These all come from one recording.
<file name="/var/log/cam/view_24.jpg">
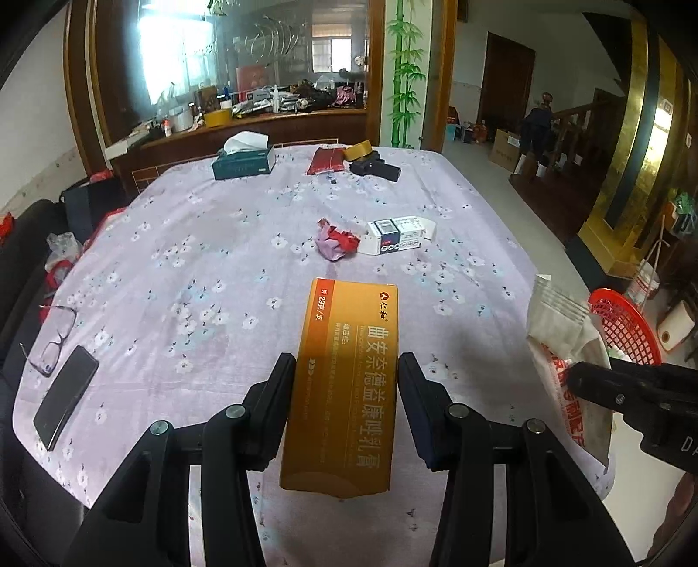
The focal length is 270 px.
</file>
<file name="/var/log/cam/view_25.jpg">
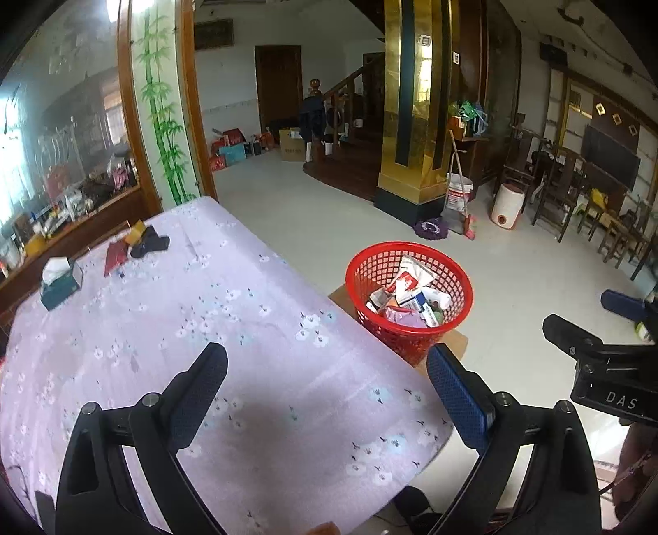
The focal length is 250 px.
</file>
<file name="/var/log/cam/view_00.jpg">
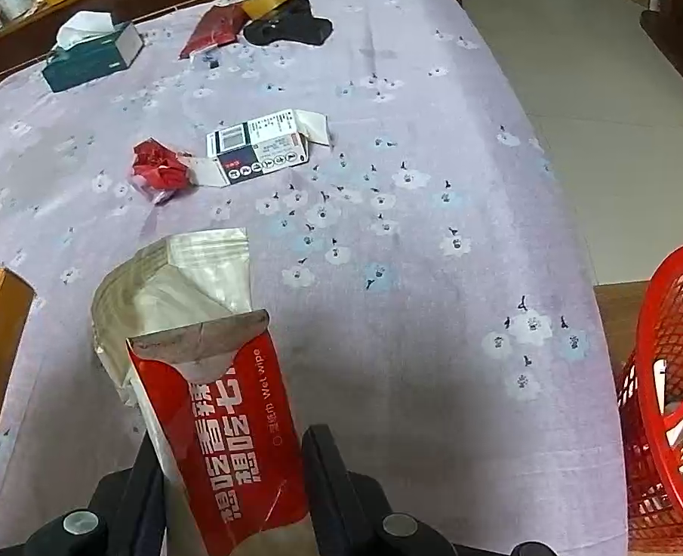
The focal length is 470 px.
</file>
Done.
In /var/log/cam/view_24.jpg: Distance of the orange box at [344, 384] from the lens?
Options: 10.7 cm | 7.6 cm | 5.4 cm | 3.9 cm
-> 10.7 cm
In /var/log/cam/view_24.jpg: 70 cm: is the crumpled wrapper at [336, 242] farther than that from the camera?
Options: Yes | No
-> No
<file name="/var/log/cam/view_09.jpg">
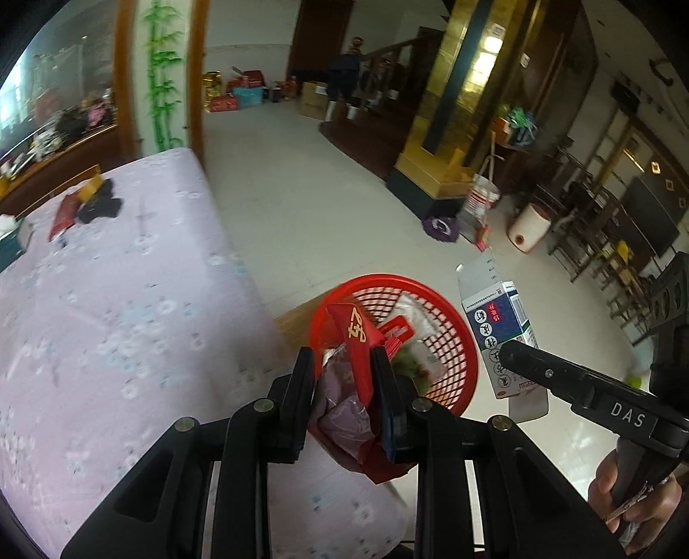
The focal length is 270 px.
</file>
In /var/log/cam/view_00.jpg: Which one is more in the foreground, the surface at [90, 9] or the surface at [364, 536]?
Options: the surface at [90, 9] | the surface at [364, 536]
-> the surface at [364, 536]
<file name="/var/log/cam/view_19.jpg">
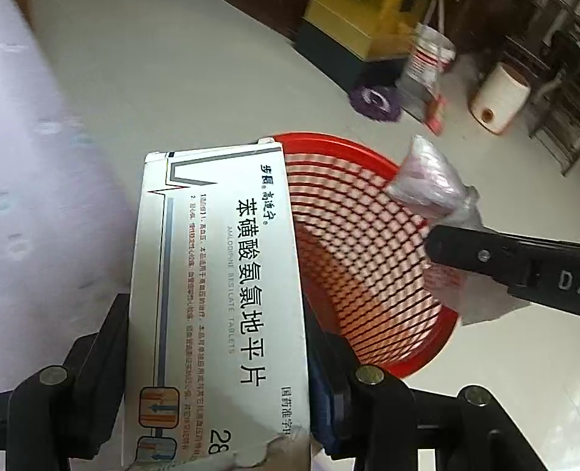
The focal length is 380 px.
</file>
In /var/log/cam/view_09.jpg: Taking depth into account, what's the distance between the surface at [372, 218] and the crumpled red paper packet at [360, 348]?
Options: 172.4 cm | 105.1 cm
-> 172.4 cm
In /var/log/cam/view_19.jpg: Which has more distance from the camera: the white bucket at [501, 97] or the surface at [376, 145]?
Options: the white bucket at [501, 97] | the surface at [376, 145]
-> the white bucket at [501, 97]
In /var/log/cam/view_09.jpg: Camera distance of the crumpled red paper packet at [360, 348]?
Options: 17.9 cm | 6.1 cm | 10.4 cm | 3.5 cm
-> 10.4 cm
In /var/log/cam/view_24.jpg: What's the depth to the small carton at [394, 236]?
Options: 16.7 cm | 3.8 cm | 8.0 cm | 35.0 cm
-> 35.0 cm
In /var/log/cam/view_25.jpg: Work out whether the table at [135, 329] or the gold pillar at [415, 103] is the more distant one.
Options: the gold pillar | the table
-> the gold pillar
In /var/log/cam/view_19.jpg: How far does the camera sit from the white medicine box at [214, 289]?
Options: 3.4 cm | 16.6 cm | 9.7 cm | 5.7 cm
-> 9.7 cm
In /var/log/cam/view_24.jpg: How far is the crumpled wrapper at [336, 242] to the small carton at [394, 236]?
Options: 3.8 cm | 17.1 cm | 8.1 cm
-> 8.1 cm
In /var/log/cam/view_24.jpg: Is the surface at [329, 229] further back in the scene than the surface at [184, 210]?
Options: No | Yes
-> No
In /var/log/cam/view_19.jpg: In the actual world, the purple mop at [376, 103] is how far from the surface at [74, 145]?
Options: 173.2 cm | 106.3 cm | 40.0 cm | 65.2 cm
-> 173.2 cm
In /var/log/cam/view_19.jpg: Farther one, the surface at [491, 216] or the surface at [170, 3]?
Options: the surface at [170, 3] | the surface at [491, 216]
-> the surface at [170, 3]
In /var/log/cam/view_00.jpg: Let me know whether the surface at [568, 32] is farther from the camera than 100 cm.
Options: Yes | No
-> Yes
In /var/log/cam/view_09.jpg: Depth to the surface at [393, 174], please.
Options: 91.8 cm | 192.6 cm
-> 192.6 cm
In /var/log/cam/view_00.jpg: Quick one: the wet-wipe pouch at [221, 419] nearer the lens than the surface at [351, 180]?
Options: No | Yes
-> Yes
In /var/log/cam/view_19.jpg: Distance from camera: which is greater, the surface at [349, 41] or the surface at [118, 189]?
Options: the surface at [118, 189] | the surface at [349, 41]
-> the surface at [349, 41]
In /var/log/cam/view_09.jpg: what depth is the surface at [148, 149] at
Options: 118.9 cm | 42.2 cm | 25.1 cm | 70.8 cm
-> 70.8 cm
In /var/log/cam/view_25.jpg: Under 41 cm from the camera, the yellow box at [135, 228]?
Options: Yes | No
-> No
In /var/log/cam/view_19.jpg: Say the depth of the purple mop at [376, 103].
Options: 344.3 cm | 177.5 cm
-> 177.5 cm
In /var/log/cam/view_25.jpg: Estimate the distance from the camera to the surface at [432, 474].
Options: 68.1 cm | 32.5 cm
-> 68.1 cm
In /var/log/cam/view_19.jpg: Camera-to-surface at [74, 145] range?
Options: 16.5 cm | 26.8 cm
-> 26.8 cm
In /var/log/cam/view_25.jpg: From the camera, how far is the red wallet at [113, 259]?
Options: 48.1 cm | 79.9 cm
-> 48.1 cm
